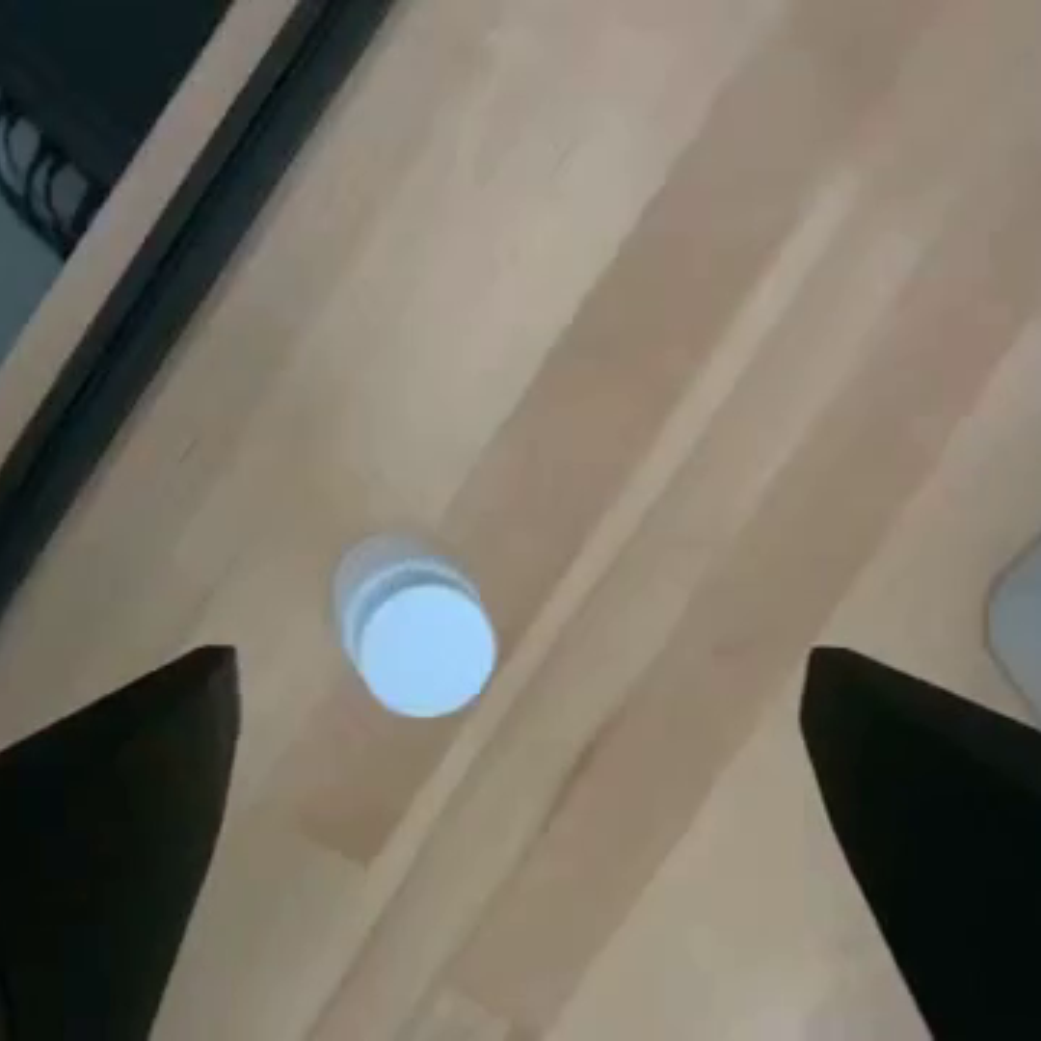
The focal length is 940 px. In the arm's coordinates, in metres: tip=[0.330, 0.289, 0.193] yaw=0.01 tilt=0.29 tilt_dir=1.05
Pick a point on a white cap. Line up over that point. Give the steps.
White cap: at (412, 611)
Where the gripper would land: (385, 530)
Error right in the image ~ 0.001 m
Error up in the image ~ -0.014 m
Image right, in the arm's axes = (cos(yaw), sin(yaw)) = (cos(0.01), sin(0.01)) = (1.000, 0.010)
Image up, in the arm's axes = (-sin(yaw), cos(yaw)) = (-0.010, 1.000)
Move = error right * image right + error up * image up = 0.001 * (1.000, 0.010) + (-0.014) * (-0.010, 1.000) = (0.001, -0.014) m
Goal = tip + move = (0.330, 0.289) + (0.001, -0.014) = (0.331, 0.275) m
Distance to move = sqrt(0.001**2 + (-0.014)**2) = 0.014 m
Lined up before moving (within 0.02 m)? 0.014 < 0.02, so yes
